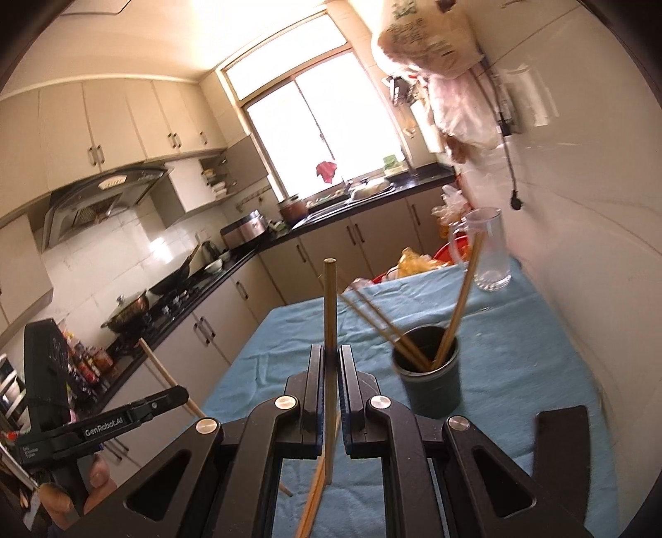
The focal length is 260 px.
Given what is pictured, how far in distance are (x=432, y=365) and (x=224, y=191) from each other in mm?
2295

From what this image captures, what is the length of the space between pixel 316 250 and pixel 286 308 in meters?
0.961

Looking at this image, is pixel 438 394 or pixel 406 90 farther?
pixel 406 90

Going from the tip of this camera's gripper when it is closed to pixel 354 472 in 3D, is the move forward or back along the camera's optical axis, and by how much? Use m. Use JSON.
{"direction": "forward", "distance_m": 0.121}

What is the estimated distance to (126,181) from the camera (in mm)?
965

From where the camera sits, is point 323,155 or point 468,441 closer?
point 468,441

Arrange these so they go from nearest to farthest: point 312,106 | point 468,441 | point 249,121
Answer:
point 468,441
point 312,106
point 249,121

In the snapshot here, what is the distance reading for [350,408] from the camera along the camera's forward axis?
7.5cm

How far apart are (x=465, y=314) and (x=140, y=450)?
122.6 cm

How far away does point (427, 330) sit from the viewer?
294 millimetres

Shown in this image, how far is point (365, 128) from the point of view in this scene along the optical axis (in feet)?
5.667

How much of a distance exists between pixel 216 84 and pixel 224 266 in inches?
70.92

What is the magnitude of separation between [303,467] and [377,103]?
218.6cm

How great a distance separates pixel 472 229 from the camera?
403 mm

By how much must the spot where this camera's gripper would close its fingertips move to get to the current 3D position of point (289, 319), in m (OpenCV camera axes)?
(-0.102, 0.056, 0.563)

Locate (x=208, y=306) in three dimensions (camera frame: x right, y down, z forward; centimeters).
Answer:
(-64.3, 11.3, 128.3)

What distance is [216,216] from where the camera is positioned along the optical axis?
7.248 ft

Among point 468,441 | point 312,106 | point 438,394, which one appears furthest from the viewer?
point 312,106

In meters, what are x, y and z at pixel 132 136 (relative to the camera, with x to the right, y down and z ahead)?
(-1.233, -0.950, 1.043)

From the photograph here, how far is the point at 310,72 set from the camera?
1.573 m

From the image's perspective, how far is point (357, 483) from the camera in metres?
0.235

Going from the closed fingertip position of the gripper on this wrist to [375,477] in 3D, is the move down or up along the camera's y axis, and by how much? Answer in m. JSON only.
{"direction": "down", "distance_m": 0.190}

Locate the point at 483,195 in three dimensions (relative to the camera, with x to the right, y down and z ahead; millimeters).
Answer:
(650, -374, 854)

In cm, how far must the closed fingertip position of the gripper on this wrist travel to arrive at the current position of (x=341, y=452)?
24.2

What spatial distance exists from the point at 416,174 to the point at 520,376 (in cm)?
171.4

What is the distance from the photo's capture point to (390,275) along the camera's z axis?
96.2 centimetres

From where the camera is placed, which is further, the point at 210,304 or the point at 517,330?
the point at 210,304
